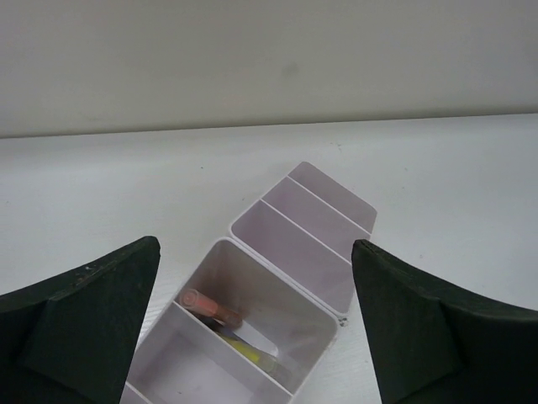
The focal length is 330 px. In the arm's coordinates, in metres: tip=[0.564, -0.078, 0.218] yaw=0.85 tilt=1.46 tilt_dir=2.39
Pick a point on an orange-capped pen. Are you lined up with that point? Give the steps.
Orange-capped pen: pixel (210, 307)
Where the gripper would land, going straight down: (222, 313)
Gap right in the image ≈ -0.011 m
Gap up in the image ≈ -0.001 m
Image right, in the arm's axes = (cos(yaw), sin(yaw)) = (cos(0.85), sin(0.85)) = (0.660, 0.751)
Image up, in the arm's axes = (-sin(yaw), cos(yaw)) = (-0.751, 0.660)
Move = gap right · image right + gap up · image up = -0.011 · (0.660, 0.751) + (-0.001) · (-0.751, 0.660) = (-0.007, -0.009) m
Goal = tip + move = (0.564, -0.078) + (-0.007, -0.009) = (0.557, -0.087) m
Length of the move = √((-0.007)² + (-0.009)²) = 0.011 m
Lined up (within 0.02 m)? 0.011 < 0.02, so yes
